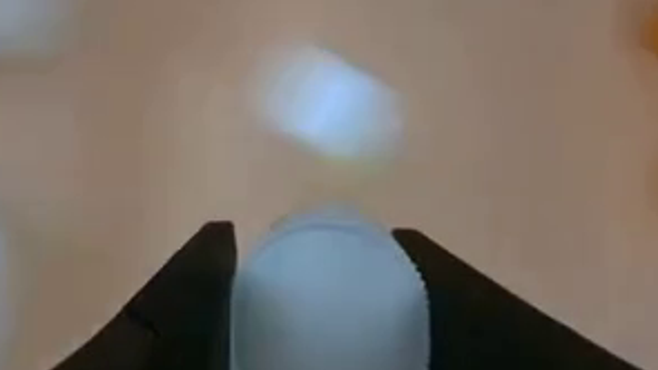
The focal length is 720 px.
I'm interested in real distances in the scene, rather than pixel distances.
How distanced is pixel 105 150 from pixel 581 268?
0.561 feet

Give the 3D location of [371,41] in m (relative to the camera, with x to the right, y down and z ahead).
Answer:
(0.015, -0.054, 0.271)

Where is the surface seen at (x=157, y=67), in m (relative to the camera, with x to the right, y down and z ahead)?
(-0.067, -0.045, 0.274)

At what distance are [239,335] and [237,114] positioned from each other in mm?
186

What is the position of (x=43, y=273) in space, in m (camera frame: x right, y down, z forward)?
(-0.103, 0.032, 0.254)

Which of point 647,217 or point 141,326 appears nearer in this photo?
point 141,326

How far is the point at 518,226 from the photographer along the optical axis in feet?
0.817

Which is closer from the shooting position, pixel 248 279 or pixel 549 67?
pixel 248 279

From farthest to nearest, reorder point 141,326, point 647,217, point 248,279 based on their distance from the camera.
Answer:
1. point 647,217
2. point 248,279
3. point 141,326

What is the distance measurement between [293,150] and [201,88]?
0.044 meters

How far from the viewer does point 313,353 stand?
0.300 feet

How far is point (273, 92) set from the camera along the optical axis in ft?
0.878

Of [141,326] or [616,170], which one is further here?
[616,170]

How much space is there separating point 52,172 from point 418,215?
0.445 feet

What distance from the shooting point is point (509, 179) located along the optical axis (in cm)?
25.3

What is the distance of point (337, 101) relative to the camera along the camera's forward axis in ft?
0.869

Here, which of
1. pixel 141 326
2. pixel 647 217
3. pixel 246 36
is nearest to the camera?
pixel 141 326

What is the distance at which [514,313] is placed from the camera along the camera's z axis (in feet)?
0.261

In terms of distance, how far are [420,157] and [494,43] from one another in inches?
2.02

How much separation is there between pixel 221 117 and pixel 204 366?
0.205m

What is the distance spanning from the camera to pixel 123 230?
0.257 m

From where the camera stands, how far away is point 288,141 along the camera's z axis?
262 mm

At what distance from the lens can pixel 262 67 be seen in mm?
271
